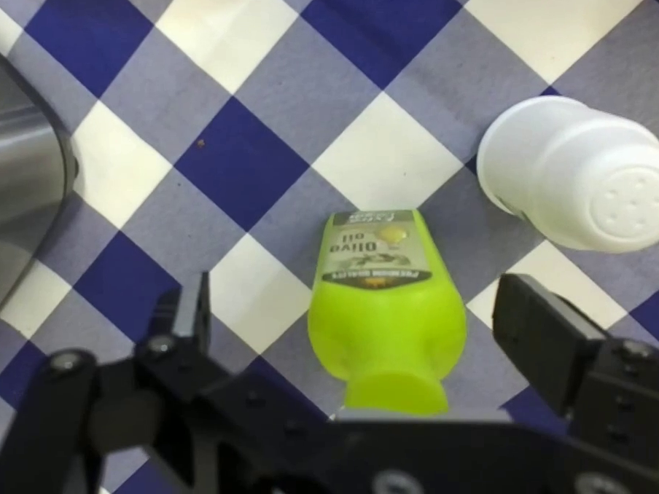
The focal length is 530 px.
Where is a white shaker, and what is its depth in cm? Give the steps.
Position in the image: (582, 174)
Opposite edges: (557, 244), (605, 113)
Apparent size = sqrt((605 - 557)^2 + (244 - 113)^2) = 140 px
Real size: about 4.0 cm
Distance = focal length * real size / apparent size = 530 * 4.0 / 140 = 15.1 cm
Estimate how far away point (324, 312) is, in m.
0.148
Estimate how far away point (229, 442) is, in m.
0.090
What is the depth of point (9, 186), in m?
0.195
